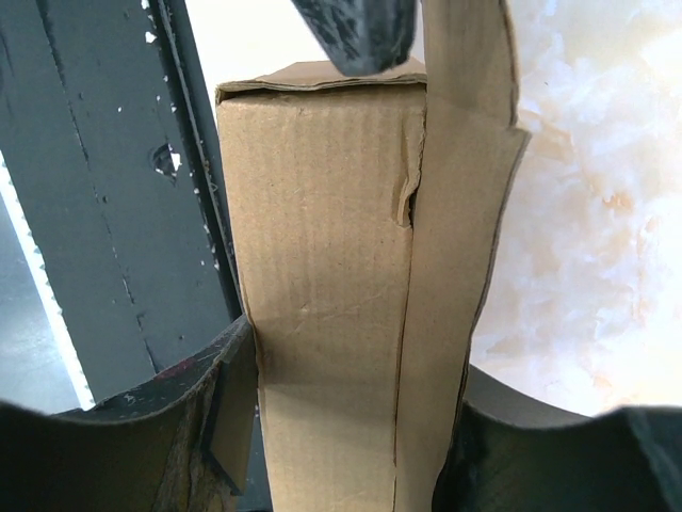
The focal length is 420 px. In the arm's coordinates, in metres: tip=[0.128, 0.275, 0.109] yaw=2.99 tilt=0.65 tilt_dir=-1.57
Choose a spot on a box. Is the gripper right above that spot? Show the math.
Box: pixel (363, 285)
Where the gripper would land: (330, 316)
Error right in the picture ≈ 0.013 m
Error up in the picture ≈ 0.022 m
Picture right, in the arm's axes = (cos(yaw), sin(yaw)) = (cos(2.99), sin(2.99)) = (-0.989, 0.151)
Picture up, in the arm's axes = (-sin(yaw), cos(yaw)) = (-0.151, -0.989)
Move = error right × picture right + error up × picture up = 0.013 × (-0.989, 0.151) + 0.022 × (-0.151, -0.989) = (-0.016, -0.020) m
Goal = tip + move = (0.128, 0.275) + (-0.016, -0.020) = (0.112, 0.255) m
Length of the move = √((-0.016)² + (-0.020)²) = 0.026 m
Lined up (within 0.02 m)? 0.026 ≥ 0.02, so no
